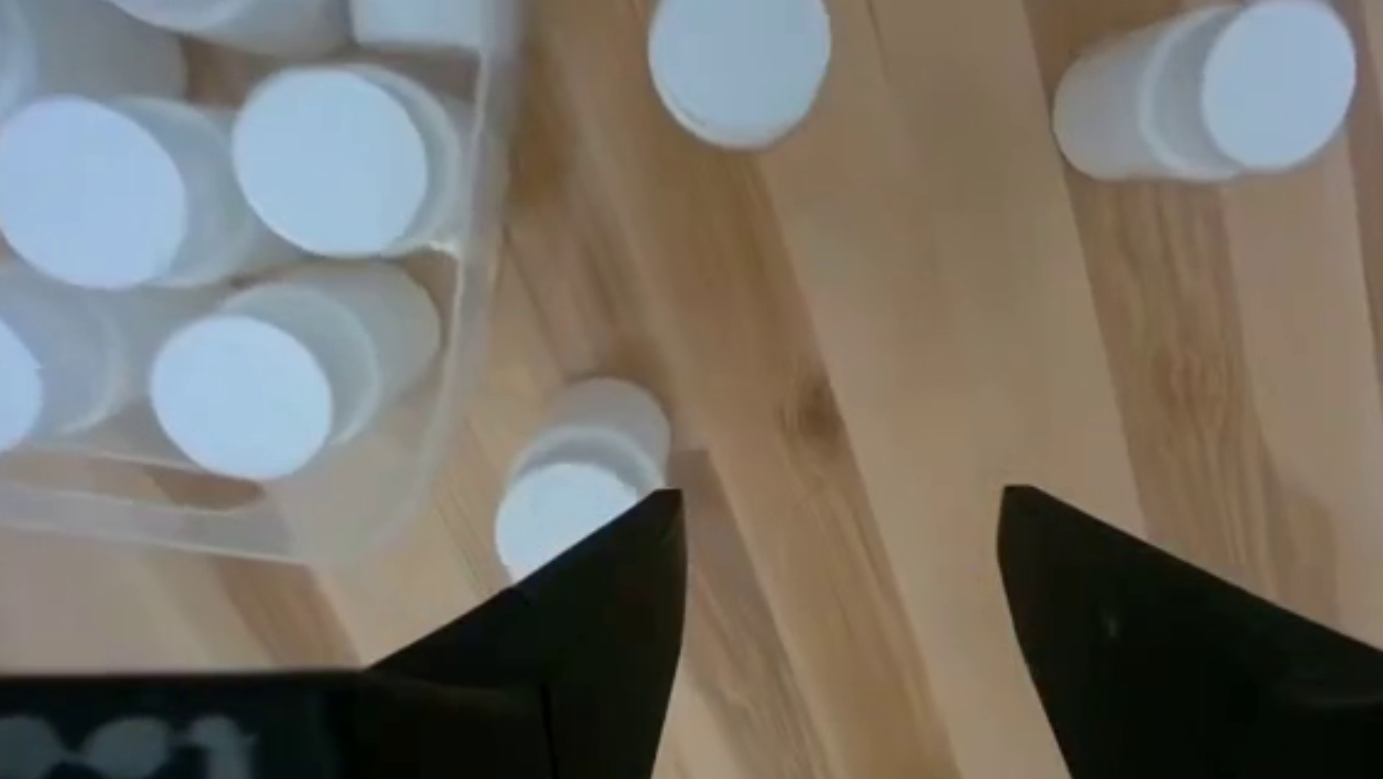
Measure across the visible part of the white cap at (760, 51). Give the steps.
Physical size ≈ 3.5 cm
Opposite edges: (654, 16), (824, 73)
Apparent size = sqrt((824 - 654)^2 + (73 - 16)^2) = 179 px
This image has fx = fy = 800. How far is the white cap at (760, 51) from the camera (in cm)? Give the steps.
Depth = focal length * physical size / apparent size = 800 * 3.5 / 179 = 15.6 cm
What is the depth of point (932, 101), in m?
0.232
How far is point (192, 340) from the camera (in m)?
0.158
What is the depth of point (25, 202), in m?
0.148
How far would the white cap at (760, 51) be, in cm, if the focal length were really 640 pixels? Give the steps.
Depth = focal length * physical size / apparent size = 640 * 3.5 / 179 = 12.5 cm
